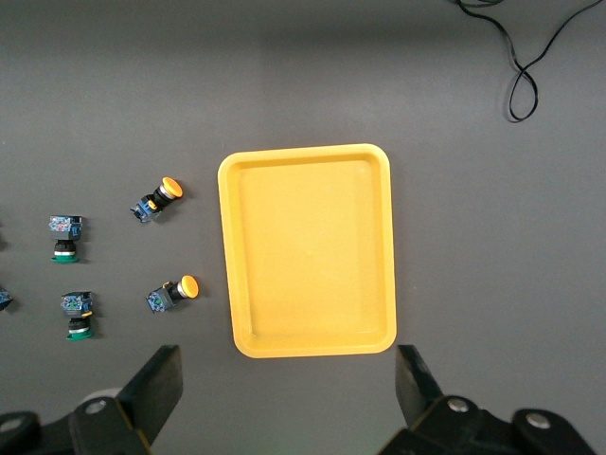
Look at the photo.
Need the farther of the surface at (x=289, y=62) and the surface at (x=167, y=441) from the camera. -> surface at (x=167, y=441)
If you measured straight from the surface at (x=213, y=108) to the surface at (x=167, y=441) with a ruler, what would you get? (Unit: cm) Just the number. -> 59.8
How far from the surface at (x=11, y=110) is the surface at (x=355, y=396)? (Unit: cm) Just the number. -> 75.8
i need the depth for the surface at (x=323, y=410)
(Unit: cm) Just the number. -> 64.1
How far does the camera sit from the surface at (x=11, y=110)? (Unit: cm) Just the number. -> 60.7
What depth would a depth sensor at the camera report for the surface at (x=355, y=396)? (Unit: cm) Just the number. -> 63.4
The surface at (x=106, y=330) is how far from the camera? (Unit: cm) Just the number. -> 64.7
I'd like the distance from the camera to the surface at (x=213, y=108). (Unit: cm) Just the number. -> 58.9
